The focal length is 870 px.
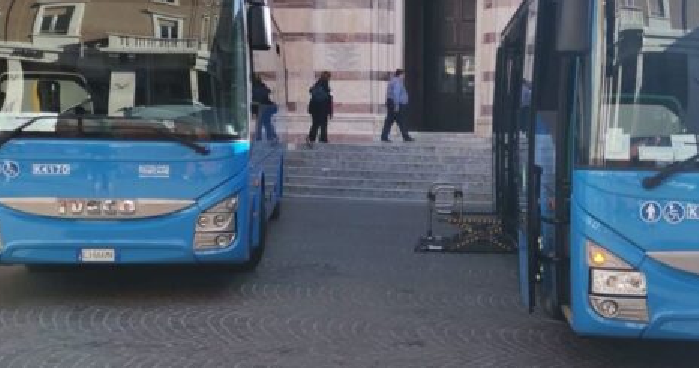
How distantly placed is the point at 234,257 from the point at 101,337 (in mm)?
1508

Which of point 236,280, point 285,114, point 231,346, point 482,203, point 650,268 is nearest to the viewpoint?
point 650,268

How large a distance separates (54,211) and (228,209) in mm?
1516

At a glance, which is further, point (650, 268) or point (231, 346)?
point (231, 346)

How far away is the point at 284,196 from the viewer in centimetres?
1789

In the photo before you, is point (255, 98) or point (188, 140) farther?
point (255, 98)

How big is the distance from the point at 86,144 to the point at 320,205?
8838 millimetres

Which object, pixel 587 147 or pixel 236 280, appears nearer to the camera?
pixel 587 147

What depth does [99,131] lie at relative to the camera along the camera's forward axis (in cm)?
774

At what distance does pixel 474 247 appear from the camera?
11196 millimetres

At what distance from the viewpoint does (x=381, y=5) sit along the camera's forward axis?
21.8m

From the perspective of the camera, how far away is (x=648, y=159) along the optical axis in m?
5.31

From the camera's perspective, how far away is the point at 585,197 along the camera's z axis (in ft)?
18.0

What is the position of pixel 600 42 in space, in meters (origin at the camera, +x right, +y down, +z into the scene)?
(1.56, -0.88, 5.37)

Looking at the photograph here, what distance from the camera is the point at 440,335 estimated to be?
23.4ft

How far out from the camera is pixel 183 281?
927 cm

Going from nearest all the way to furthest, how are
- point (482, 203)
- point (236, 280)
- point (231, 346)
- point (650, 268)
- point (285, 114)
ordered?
point (650, 268)
point (231, 346)
point (236, 280)
point (482, 203)
point (285, 114)

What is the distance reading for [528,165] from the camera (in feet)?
23.2

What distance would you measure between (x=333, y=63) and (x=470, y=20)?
403 cm

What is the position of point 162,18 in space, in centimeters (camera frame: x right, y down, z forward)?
(-165, -146, 778)

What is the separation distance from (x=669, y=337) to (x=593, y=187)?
1.07 meters

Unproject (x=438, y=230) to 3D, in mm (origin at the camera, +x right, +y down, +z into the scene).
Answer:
(1352, 704, 13097)

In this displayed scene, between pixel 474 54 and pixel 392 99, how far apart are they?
4.37m
